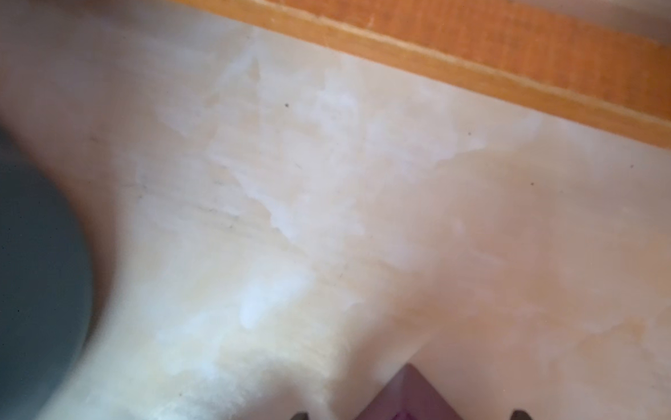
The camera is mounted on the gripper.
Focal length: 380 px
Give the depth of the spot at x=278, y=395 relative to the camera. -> 111 mm
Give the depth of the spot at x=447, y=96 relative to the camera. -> 105 mm
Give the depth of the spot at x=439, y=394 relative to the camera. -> 101 mm
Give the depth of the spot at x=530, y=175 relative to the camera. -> 99 mm
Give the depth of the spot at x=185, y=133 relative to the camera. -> 121 mm
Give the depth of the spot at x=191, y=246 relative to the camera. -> 119 mm
